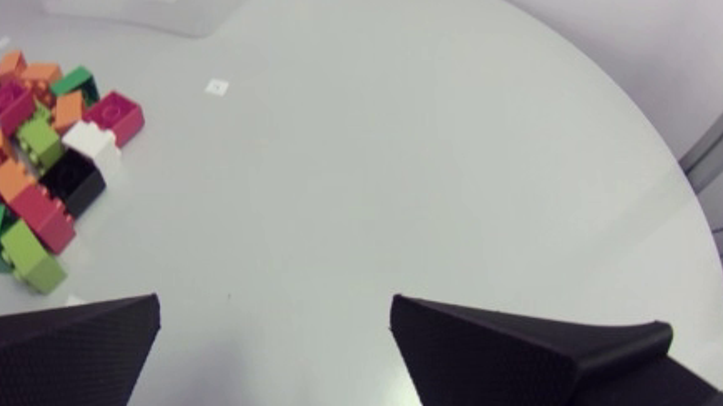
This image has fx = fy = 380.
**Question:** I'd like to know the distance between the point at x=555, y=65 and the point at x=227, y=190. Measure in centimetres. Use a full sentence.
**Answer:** The distance separating the point at x=555, y=65 and the point at x=227, y=190 is roughly 48.7 cm.

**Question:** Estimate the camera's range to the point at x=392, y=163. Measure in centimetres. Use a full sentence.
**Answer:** The camera is separated from the point at x=392, y=163 by 27.7 cm.

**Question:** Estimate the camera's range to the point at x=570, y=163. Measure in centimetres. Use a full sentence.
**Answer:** Relative to the camera, the point at x=570, y=163 sits at a depth of 35.2 cm.

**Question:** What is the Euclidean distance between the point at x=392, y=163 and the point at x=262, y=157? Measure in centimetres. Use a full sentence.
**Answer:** Measured in 3D, the distance from the point at x=392, y=163 to the point at x=262, y=157 is 9.4 cm.

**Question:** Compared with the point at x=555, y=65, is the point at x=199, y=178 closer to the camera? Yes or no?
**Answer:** Yes

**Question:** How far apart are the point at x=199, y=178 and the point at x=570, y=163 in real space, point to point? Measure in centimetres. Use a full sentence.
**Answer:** A string stretched from the point at x=199, y=178 to the point at x=570, y=163 would measure 34.8 cm.

